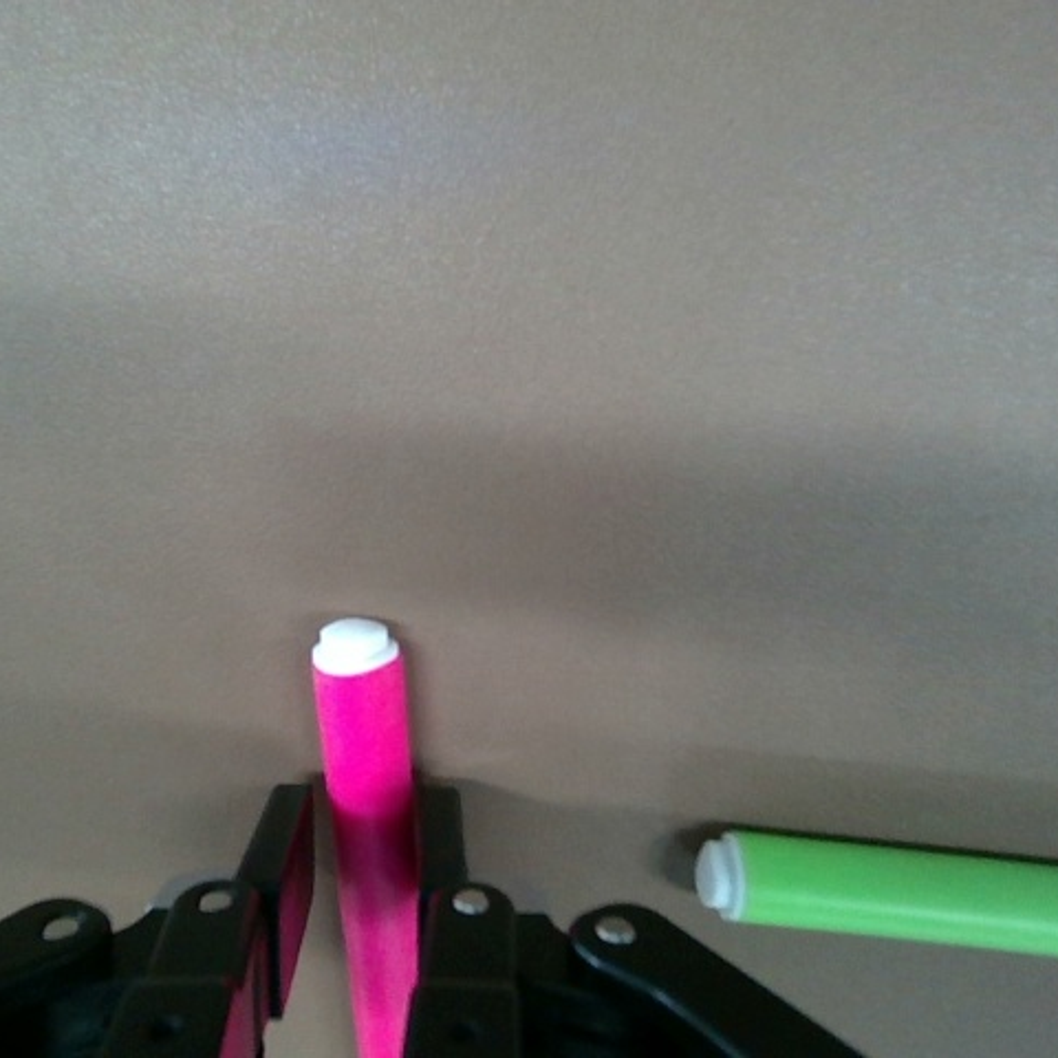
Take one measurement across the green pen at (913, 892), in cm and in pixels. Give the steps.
Actual size ≈ 1.5 cm
Endpoints: (908, 938), (918, 848)
Apparent size = √((918 − 908)² + (938 − 848)²) = 91 px
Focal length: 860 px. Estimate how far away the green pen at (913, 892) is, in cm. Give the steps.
Distance from the camera = focal length × actual size / apparent size = 860 × 1.5 / 91 = 14.2 cm
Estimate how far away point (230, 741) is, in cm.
16.2
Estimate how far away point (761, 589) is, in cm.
14.7
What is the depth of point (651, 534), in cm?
14.6
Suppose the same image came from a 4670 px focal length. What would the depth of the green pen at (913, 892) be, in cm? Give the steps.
Distance from the camera = focal length × actual size / apparent size = 4670 × 1.5 / 91 = 77.0 cm
